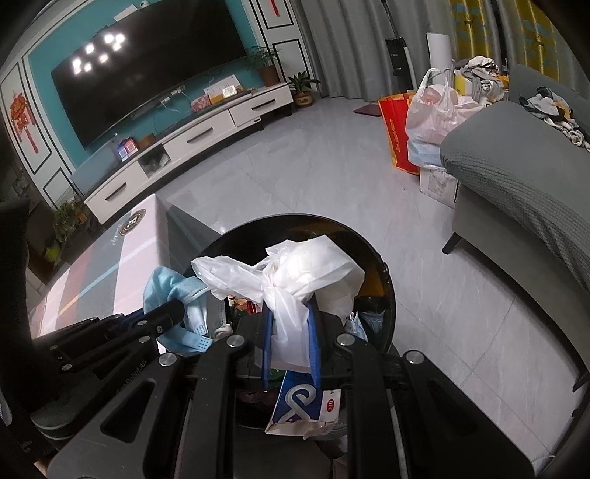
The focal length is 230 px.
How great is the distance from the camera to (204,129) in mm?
1568

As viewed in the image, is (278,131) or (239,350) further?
(278,131)

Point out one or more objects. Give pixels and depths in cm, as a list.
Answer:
- floor tiles (332, 166): 111.6 cm
- bunched white plastic bag (306, 273): 10.8 cm

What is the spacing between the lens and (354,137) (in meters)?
1.302

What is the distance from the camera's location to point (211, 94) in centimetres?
164.3

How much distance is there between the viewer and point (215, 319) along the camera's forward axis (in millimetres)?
169

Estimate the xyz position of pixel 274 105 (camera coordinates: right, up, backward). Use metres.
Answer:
(-0.161, 1.193, -1.764)

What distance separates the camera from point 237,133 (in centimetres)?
177.6

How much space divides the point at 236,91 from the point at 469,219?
2.008m

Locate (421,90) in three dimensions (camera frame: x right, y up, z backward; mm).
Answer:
(396, 454, -498)

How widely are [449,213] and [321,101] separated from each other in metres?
1.981

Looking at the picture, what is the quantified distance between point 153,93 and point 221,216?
140.3cm

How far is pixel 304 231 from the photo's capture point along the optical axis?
0.858 ft

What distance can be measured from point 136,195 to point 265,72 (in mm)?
1591

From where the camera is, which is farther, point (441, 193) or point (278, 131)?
point (278, 131)

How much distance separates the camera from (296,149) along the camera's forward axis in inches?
53.80

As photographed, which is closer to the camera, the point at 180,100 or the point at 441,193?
the point at 441,193

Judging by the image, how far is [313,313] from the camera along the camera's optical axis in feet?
0.311
